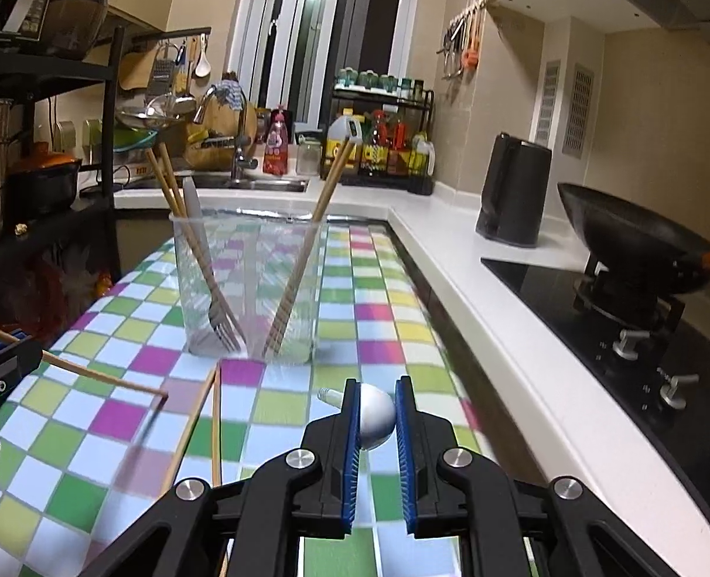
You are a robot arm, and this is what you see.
Input: Please report the distance between the lens and the fork @ (222, 324).
Output: Around 0.362 m.
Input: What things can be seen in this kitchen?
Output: A checkered table, a clear container with chopsticks and a fork, a wok on a stove, a black kettle, a sink, bottles on a rack, and hanging utensils.
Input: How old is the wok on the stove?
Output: Can't tell from the photo.
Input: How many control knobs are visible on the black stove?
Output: Two.
